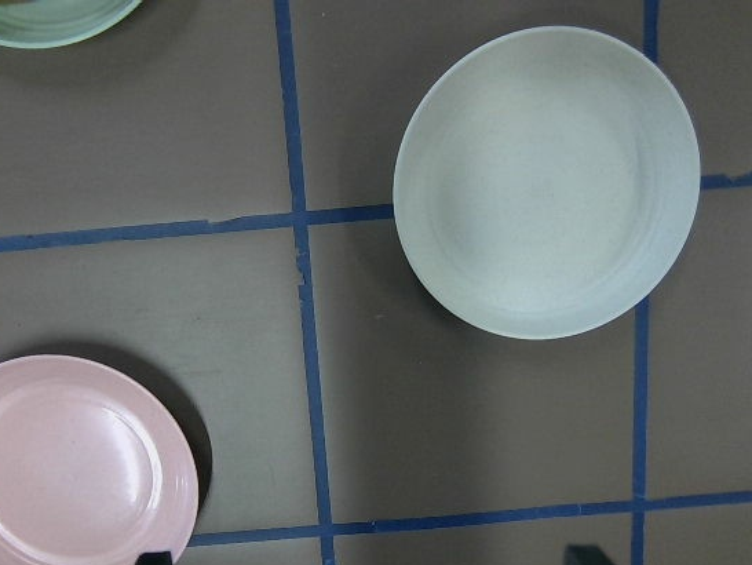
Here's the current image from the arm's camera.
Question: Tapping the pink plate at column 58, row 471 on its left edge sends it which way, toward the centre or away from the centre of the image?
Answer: Toward the centre

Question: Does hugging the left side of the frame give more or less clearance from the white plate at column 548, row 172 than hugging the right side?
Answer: More

